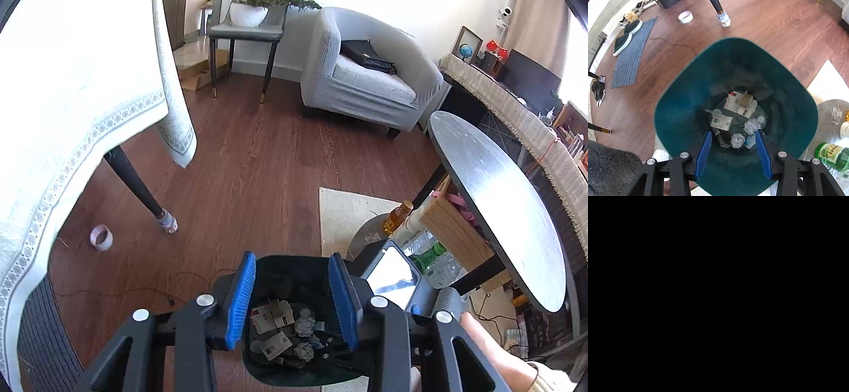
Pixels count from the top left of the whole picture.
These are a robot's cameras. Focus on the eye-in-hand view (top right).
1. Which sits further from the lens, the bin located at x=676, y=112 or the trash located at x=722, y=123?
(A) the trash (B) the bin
A
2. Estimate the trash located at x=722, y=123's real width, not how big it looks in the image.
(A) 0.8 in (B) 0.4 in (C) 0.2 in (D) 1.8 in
D
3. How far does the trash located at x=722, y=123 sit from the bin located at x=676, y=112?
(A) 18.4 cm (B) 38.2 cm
A
